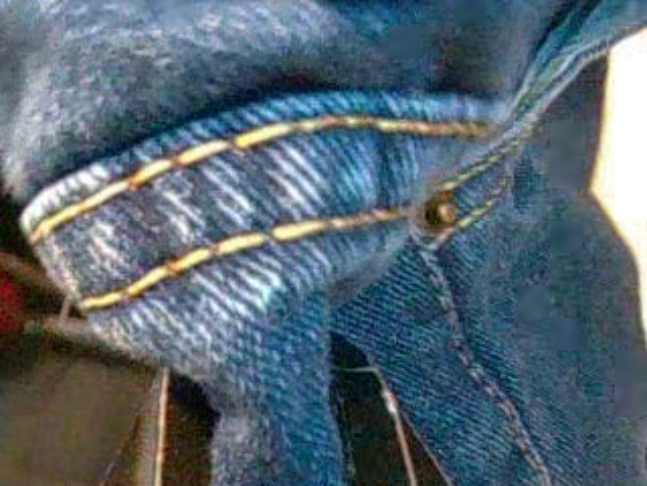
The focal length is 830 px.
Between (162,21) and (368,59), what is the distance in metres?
0.018

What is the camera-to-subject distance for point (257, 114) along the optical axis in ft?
0.221

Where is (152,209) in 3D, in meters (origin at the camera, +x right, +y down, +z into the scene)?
(-0.014, -0.003, 0.066)

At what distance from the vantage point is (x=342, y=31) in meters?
0.070

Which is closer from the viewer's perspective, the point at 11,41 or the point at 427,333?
the point at 11,41

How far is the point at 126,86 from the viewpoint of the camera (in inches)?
2.61

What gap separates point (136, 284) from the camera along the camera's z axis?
6.7cm

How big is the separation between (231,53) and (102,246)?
1.9 cm

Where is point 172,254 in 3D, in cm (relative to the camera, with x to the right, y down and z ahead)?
(-1.2, 0.1, 6.6)

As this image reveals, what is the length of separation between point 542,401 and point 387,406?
0.059 meters

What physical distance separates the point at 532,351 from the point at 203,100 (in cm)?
8.7

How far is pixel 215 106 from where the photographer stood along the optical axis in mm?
67

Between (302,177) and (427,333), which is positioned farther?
(427,333)

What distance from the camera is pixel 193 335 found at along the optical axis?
0.218ft

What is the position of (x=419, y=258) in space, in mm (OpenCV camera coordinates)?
(13, 2, 118)

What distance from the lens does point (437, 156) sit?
76 millimetres

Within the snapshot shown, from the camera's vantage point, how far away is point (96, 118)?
67mm

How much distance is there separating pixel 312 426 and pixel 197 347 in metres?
0.012

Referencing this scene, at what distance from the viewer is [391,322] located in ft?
0.389

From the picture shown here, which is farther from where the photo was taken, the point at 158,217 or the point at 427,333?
the point at 427,333
